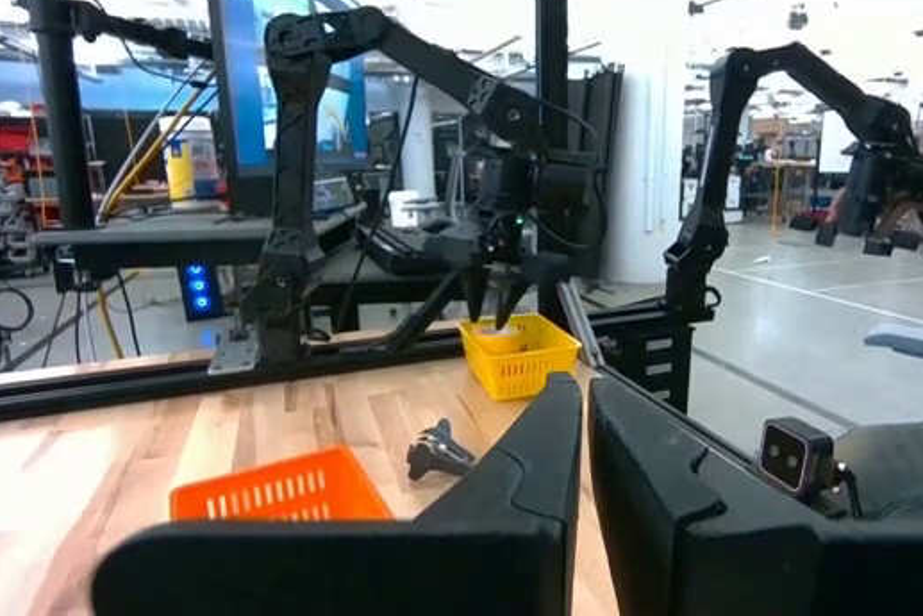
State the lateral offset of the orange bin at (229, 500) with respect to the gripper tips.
Probably 8 inches left.
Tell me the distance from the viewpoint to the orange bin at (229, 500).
Maybe 15 inches.
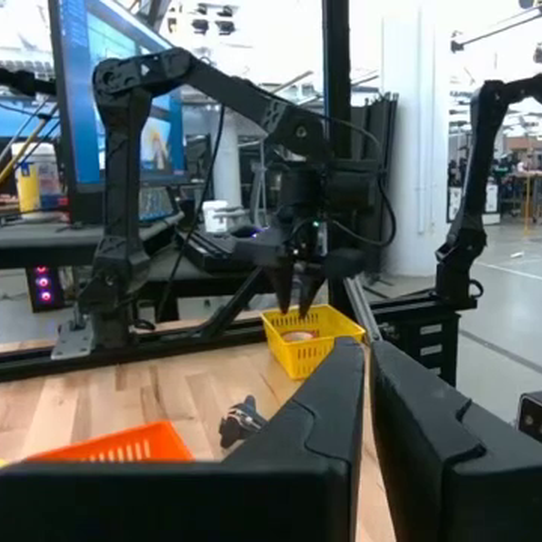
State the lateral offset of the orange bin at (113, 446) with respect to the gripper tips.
Probably 7 inches left.
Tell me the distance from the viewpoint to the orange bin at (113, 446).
Maybe 16 inches.
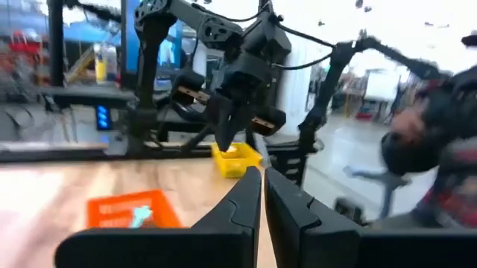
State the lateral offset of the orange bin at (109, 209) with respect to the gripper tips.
Probably 9 inches left.
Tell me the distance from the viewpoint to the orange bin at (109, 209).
Maybe 15 inches.
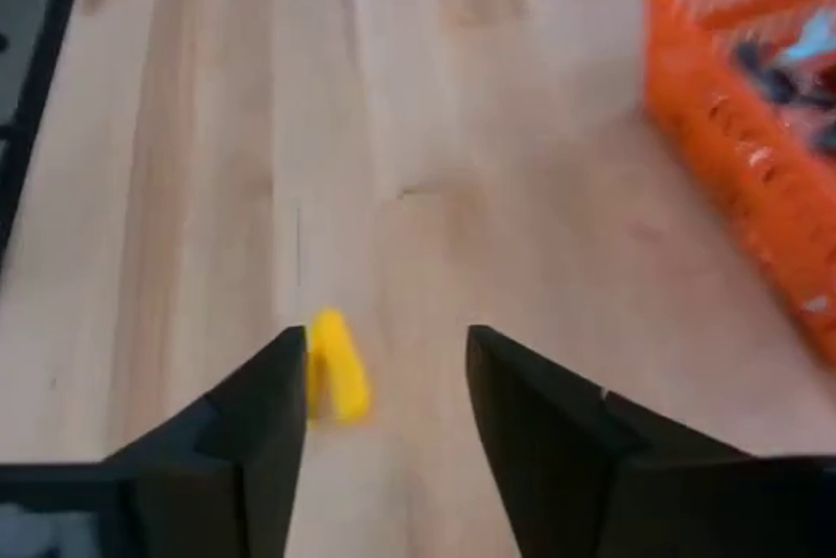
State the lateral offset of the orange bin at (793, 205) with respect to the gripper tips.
Probably 5 inches right.
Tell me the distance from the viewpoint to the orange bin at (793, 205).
Maybe 6 inches.
